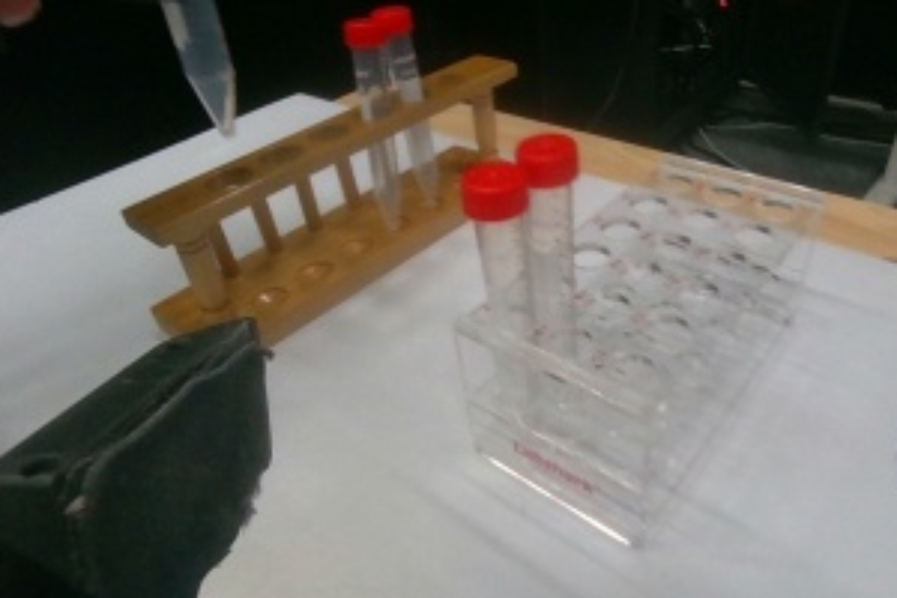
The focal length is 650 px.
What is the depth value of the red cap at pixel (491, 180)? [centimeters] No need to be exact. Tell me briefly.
The camera sees the red cap at pixel (491, 180) at a depth of 20 cm.
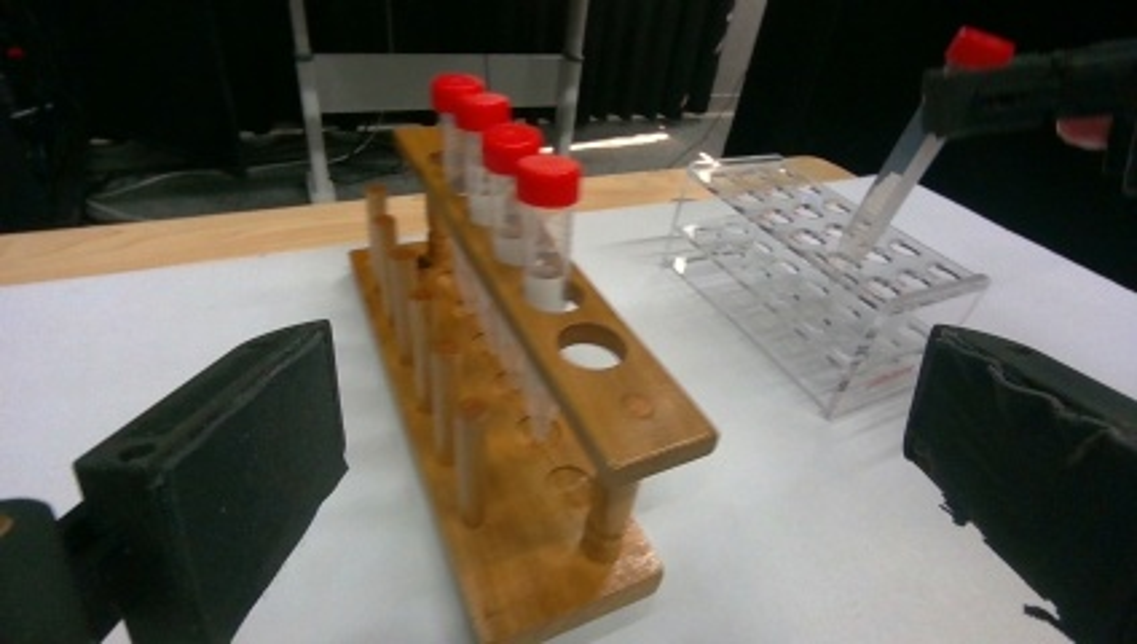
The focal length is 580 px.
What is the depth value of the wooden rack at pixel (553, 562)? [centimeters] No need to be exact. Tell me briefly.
The camera sees the wooden rack at pixel (553, 562) at a depth of 20 cm.
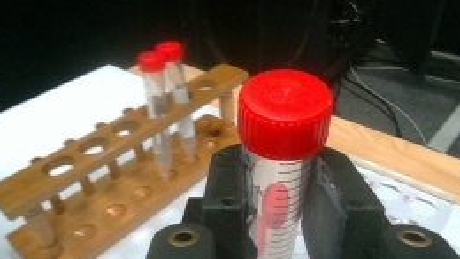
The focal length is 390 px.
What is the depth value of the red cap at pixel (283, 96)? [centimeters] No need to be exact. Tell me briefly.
The camera sees the red cap at pixel (283, 96) at a depth of 7 cm.
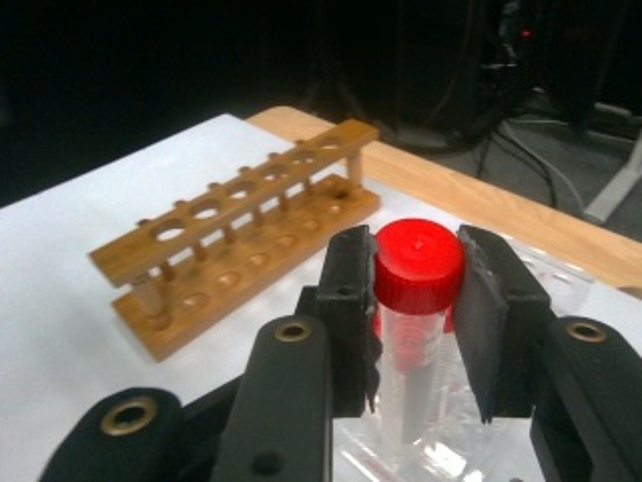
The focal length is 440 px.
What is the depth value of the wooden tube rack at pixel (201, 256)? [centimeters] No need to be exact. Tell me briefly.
The camera sees the wooden tube rack at pixel (201, 256) at a depth of 36 cm.
